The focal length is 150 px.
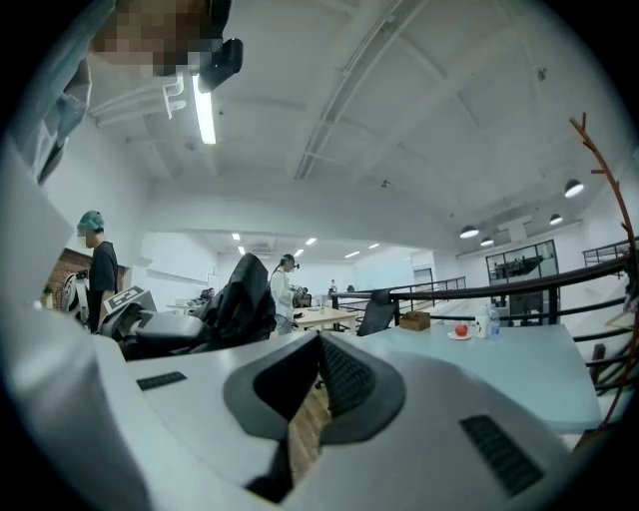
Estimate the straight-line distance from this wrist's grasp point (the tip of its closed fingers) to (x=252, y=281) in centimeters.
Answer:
12.2

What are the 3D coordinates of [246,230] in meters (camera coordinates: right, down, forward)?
(-1.302, -0.471, 2.424)

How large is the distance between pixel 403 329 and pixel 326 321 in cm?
99.1

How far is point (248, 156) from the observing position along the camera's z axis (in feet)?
7.396

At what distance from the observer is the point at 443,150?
7.049 feet

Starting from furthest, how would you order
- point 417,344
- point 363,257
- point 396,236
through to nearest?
point 363,257, point 396,236, point 417,344

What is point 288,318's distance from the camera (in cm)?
172.3

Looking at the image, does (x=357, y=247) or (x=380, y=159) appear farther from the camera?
(x=357, y=247)

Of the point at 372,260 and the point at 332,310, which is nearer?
the point at 332,310

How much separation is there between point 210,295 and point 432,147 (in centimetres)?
686.6

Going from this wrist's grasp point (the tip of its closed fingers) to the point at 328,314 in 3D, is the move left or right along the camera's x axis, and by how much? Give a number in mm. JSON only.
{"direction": "right", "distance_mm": 117}

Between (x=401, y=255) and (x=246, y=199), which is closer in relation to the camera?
(x=246, y=199)

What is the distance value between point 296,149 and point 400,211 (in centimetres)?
326.3

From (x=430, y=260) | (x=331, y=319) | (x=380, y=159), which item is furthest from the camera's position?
(x=430, y=260)

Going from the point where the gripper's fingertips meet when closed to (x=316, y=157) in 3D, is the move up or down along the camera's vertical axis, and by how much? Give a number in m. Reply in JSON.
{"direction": "up", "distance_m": 1.809}

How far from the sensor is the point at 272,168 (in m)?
2.673

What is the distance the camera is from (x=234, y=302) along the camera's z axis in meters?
0.174

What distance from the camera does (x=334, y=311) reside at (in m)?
2.229

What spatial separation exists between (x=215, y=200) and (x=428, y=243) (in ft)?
19.315

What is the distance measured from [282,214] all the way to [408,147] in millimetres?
2777

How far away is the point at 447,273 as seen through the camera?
196.88 inches

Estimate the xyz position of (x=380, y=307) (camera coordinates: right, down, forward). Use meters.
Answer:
(0.658, 0.561, 1.548)

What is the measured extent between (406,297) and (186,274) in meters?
5.422

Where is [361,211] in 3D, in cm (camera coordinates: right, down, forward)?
(96.4, -109.2, 340.5)

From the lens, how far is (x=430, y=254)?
4891 mm

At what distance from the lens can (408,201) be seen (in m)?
4.120

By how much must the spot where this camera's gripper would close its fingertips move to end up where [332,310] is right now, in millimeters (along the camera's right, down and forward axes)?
(196, 814, 2229)
